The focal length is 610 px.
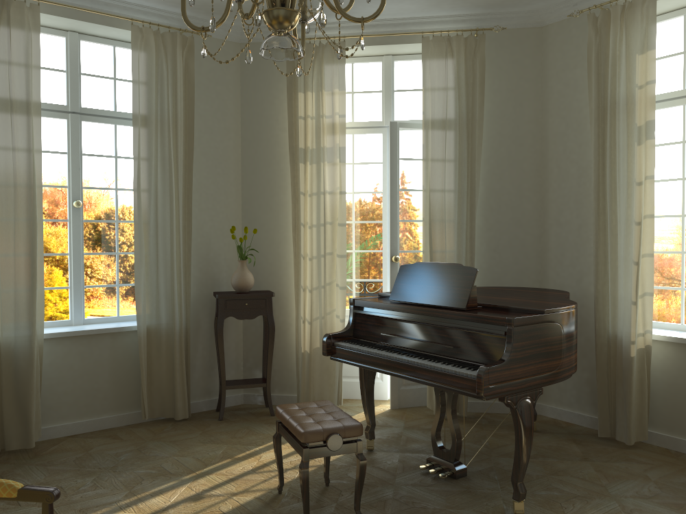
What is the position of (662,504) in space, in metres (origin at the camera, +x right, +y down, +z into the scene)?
(1.91, 1.48, 3.63)

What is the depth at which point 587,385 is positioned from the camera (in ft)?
16.9

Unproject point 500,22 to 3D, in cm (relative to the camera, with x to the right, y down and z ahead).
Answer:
(141, -210, 544)

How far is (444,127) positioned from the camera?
5381 millimetres

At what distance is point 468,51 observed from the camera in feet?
17.6

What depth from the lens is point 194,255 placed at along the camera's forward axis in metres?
5.62

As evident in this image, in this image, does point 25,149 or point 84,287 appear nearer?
point 25,149

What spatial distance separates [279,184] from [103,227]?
1634 millimetres

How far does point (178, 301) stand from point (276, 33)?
13.3ft

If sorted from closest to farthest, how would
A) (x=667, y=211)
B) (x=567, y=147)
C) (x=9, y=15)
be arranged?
(x=9, y=15) → (x=667, y=211) → (x=567, y=147)

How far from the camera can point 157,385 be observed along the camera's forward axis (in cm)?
531

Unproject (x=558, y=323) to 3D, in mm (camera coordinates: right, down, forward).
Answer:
(1277, 392, 3598)

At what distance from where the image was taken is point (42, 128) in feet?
16.8

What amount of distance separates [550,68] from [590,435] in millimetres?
3152

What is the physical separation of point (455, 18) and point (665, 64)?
1785 millimetres

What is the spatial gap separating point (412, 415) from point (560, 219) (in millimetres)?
2184

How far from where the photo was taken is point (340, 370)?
18.3ft

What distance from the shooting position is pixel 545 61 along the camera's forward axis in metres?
5.40

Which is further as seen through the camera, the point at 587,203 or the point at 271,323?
the point at 271,323

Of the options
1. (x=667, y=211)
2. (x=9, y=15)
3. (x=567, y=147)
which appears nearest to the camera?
(x=9, y=15)

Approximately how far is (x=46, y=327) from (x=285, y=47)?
430cm

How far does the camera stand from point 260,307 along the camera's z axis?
546 centimetres

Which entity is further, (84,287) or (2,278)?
(84,287)
